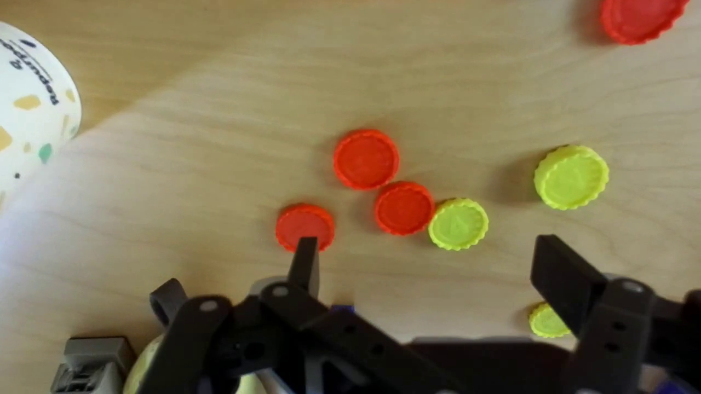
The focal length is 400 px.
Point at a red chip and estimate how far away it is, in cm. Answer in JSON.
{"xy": [404, 209], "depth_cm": 21.1}
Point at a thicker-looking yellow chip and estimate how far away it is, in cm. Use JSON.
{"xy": [572, 178], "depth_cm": 19.7}
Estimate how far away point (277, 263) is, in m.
0.239
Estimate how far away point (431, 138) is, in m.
0.195
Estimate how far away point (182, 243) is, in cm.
22.9
